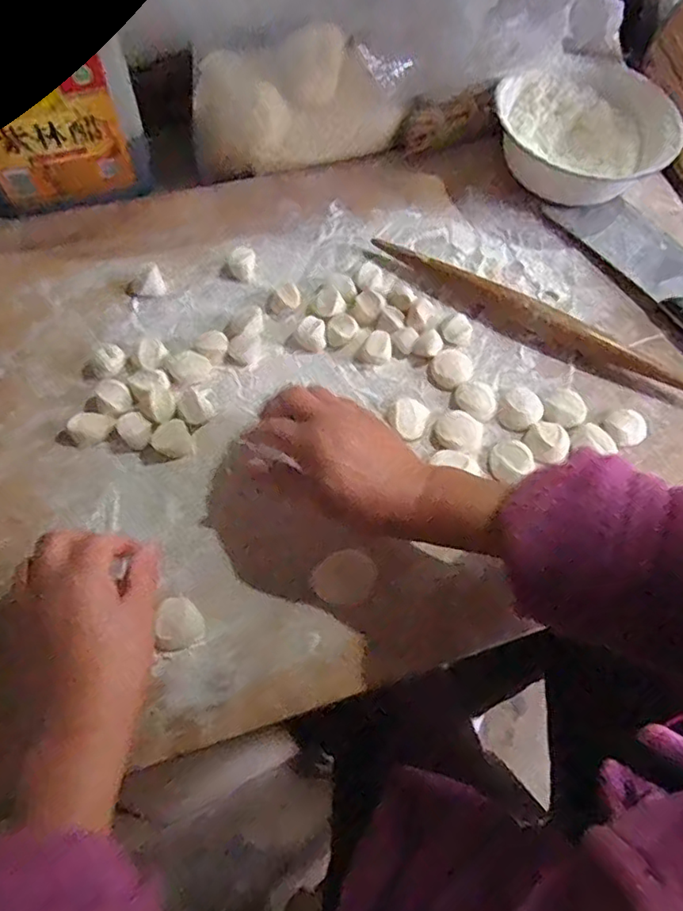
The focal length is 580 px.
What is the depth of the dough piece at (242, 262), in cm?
51.7
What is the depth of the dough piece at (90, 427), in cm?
44.7
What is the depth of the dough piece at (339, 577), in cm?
42.2
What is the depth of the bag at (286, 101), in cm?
55.3
